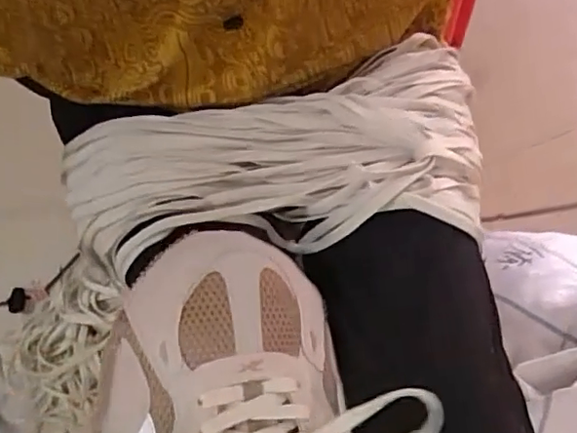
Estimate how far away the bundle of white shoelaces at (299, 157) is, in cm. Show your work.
Edge pixels: (63, 181), (474, 133)
Real size ≈ 29.0 cm
Apparent size = √((474 − 63)² + (181 − 133)²) = 414 px
Focal length ≈ 580 px
Distance from the camera = focal length × real size ÷ apparent size = 580 × 29.0 ÷ 414 = 40.6 cm
